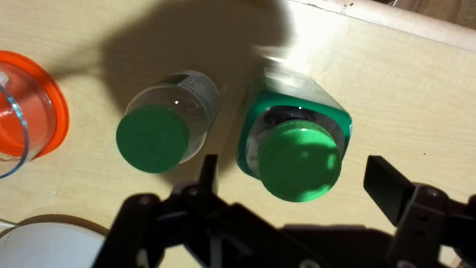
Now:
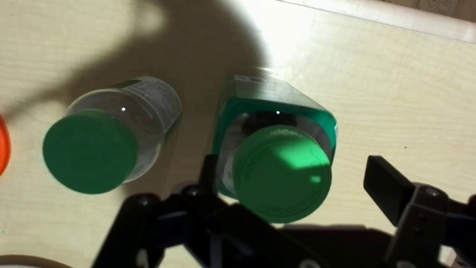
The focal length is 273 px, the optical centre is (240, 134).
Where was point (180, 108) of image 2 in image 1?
[218, 101]
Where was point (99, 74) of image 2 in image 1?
[150, 65]
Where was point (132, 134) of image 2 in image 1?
[186, 126]
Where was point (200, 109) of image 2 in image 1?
[236, 102]
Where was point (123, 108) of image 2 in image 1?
[177, 102]
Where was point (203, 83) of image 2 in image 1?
[240, 80]
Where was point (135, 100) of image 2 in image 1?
[187, 95]
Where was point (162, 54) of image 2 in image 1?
[206, 51]
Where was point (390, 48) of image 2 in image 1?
[421, 59]
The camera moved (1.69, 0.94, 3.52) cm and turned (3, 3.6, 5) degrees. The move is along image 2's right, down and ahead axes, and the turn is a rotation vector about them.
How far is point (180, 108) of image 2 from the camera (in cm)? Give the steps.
Same point in image 1: (218, 101)
Lens distortion: small
Without the rotation = (218, 101) rotated by (-3, -3.6, -5) degrees = (199, 118)
Shift in x = 199 − 180 = 19 px
Pixels from centre = 199 − 240 = -41 px
Depth = (focal length × move right − pixels from centre × move ahead) ÷ shift = (273 × 1.69 − (-41) × 3.52) ÷ 19 = (461.37 − (-144.32)) ÷ 19 = 605.69 ÷ 19 = 31.9 cm
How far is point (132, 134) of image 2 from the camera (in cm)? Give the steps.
Same point in image 1: (186, 126)
Lens distortion: small
Without the rotation = (186, 126) rotated by (-3, -3.6, -5) degrees = (168, 146)
Shift in x = 168 − 132 = 36 px
Pixels from centre = 168 − 240 = -72 px
Depth = (focal length × move right − pixels from centre × move ahead) ÷ shift = (273 × 1.69 − (-72) × 3.52) ÷ 36 = (461.37 − (-253.44)) ÷ 36 = 714.81 ÷ 36 = 19.9 cm
